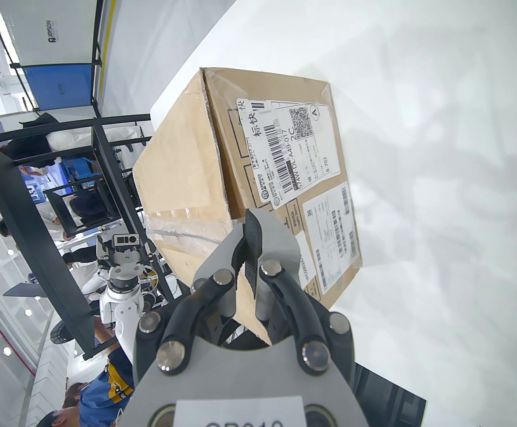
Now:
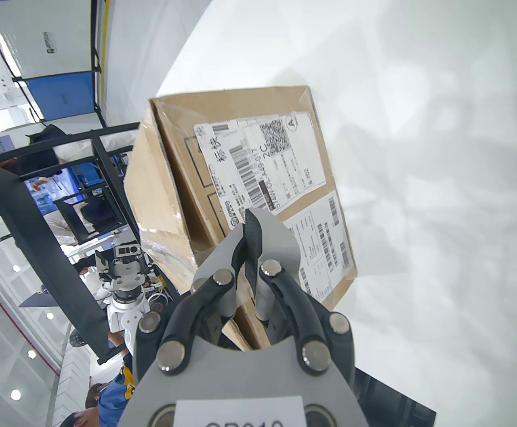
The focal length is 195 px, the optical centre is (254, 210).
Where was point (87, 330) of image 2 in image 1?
[74, 323]
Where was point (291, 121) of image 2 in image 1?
[315, 110]
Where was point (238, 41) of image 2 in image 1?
[262, 38]
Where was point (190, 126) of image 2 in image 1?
[233, 99]
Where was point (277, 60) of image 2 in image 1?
[299, 57]
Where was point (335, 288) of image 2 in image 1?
[343, 274]
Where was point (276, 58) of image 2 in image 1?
[299, 56]
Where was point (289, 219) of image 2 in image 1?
[309, 201]
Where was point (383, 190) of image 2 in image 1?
[393, 181]
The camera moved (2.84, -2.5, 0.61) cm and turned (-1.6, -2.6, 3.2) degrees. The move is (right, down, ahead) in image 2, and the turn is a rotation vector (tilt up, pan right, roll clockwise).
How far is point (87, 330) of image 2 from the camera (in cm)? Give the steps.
In image 1: (74, 323)
Lens distortion: too large to triangulate
Depth by eye ≈ 63.7 cm
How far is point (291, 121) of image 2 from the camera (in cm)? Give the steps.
In image 1: (315, 110)
Lens distortion: small
With the camera's turn undone = (315, 110) rotated by (1.6, 2.6, -3.2) degrees = (320, 98)
Disparity in x = 320 - 291 = 29 px
Pixels from centre = 320 - 254 = 66 px
Depth = (focal length * move right - pixels from centre * move ahead) / disparity = (195 * 2.84 - 66 * 0.61) / 29 = (553.8 - 40.26) / 29 = 513.54 / 29 = 17.7 cm
